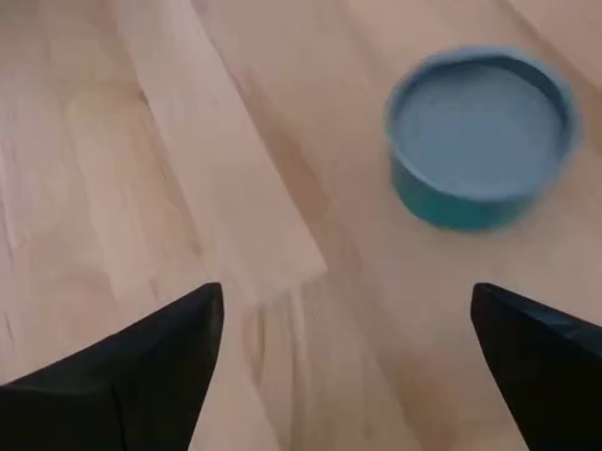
In the wrist camera view, aligning the jaws with the short teal can at pixel (484, 118) takes a move of 5 centimetres to the right and 4 centimetres up.
The camera sees the short teal can at pixel (484, 118) at a depth of 15 centimetres.
